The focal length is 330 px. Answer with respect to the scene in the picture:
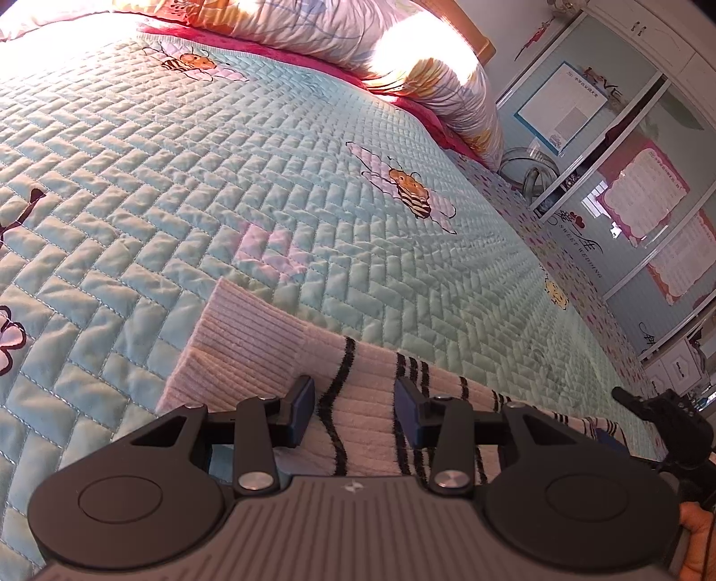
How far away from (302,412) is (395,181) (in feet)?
1.185

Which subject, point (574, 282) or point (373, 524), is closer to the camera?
point (373, 524)

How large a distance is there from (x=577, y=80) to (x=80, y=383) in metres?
2.629

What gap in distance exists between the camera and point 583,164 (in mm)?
1656

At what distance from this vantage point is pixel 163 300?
135 mm

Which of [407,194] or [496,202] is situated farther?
[496,202]

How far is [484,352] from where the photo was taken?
0.272 m

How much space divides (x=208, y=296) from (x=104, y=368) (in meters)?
0.065

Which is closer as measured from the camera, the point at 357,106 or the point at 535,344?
the point at 535,344

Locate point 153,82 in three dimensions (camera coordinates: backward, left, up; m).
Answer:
(-0.239, 0.205, 0.224)

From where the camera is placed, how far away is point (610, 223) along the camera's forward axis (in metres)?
1.633

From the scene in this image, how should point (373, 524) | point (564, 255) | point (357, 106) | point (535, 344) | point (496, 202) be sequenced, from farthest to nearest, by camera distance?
point (564, 255)
point (496, 202)
point (357, 106)
point (535, 344)
point (373, 524)

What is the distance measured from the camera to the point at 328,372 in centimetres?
16.4

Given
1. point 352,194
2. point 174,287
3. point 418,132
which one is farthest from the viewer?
point 418,132

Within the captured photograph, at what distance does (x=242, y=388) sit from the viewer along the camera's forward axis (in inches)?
5.28

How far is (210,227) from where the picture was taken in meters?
0.180

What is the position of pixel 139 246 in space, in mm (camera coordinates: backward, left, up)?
(-142, 108, 28)

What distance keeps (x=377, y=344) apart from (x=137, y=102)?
0.289 m

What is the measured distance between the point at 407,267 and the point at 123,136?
0.826 ft

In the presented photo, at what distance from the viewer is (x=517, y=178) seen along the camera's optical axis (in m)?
1.991

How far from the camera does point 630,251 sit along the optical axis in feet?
5.171

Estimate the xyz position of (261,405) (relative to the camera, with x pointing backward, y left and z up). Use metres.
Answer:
(-0.100, 0.029, -0.033)

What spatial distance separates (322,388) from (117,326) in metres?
0.100
